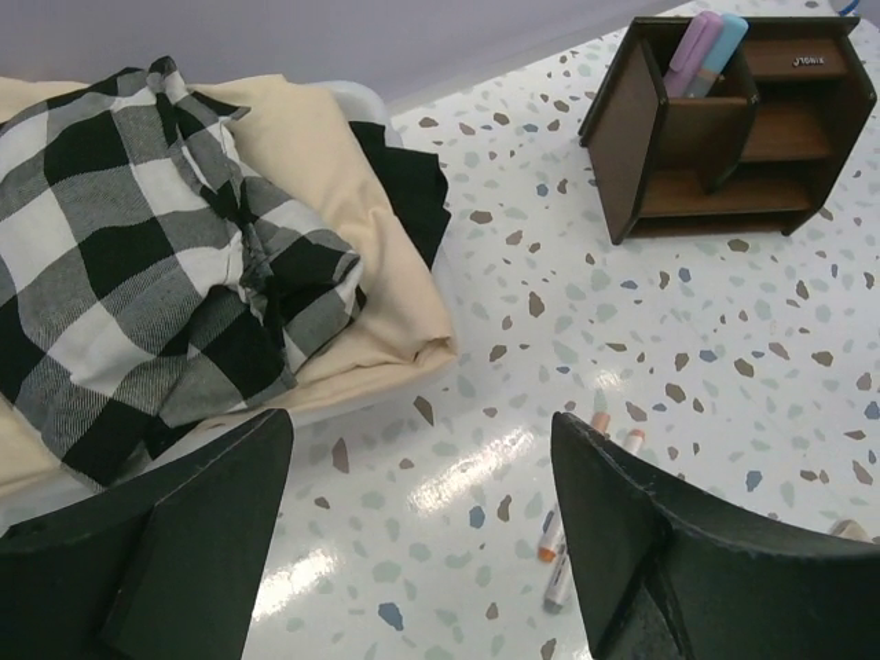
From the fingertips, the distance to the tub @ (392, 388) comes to 167 millimetres.
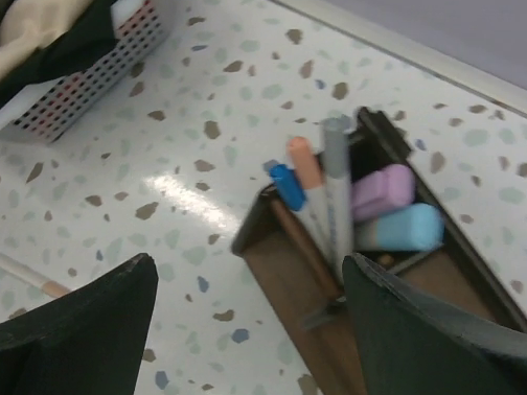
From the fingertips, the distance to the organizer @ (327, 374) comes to 193 millimetres.
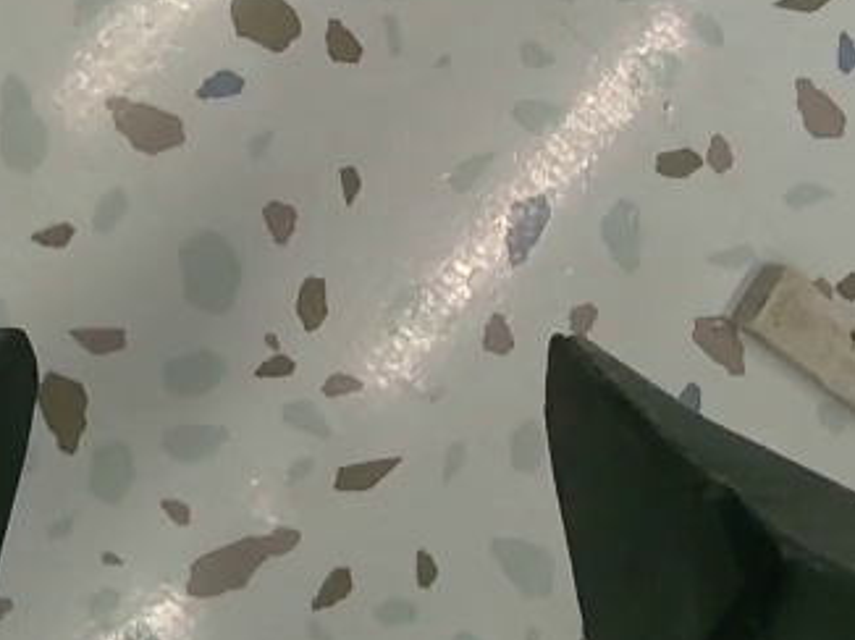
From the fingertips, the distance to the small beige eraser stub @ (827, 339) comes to 195 millimetres.
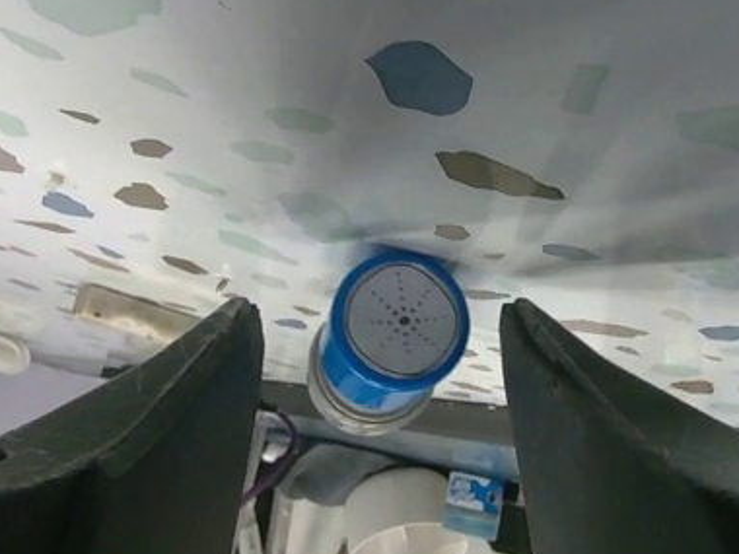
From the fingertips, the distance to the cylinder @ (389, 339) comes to 8 millimetres.
